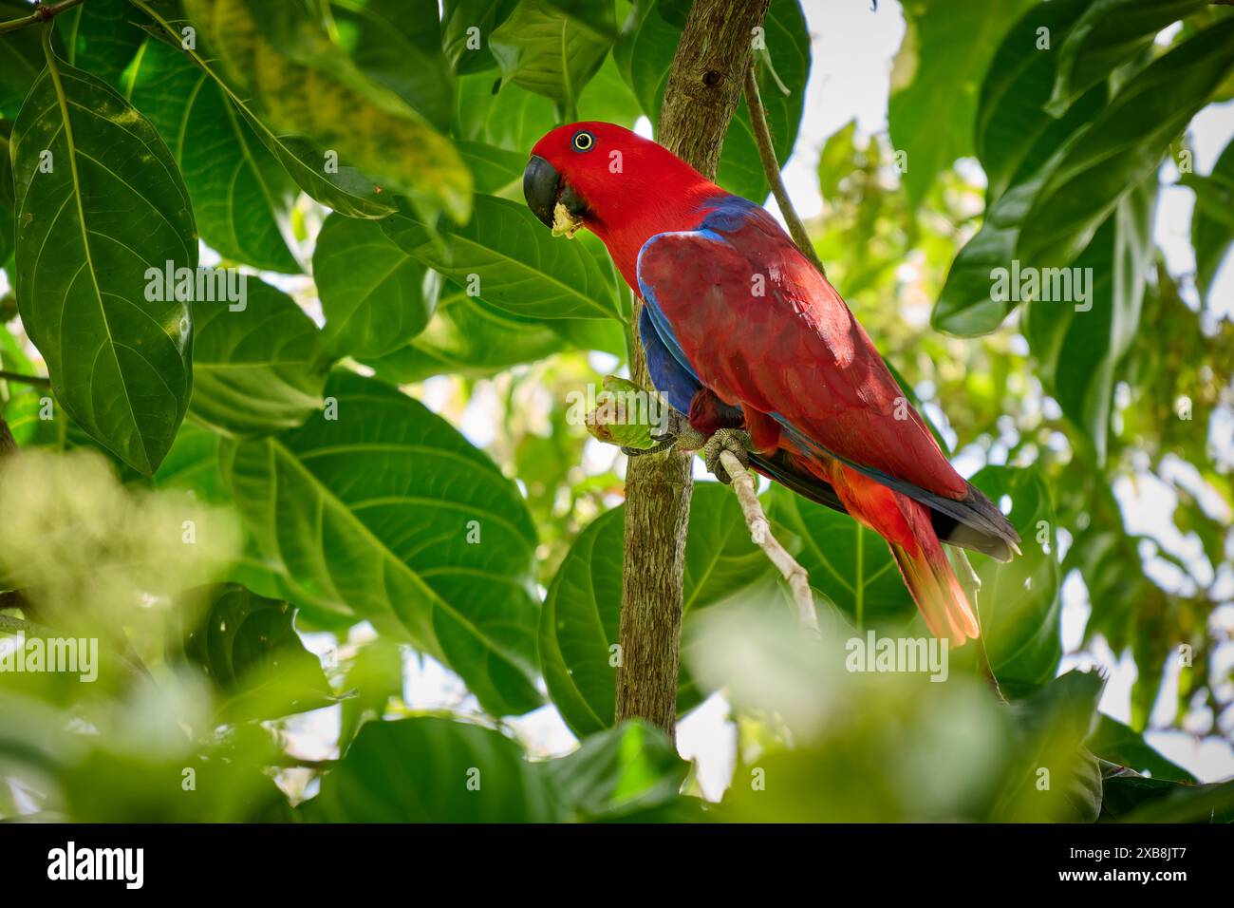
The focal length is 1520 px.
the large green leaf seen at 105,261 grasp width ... 9.2 centimetres
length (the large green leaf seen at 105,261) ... 22.0 centimetres
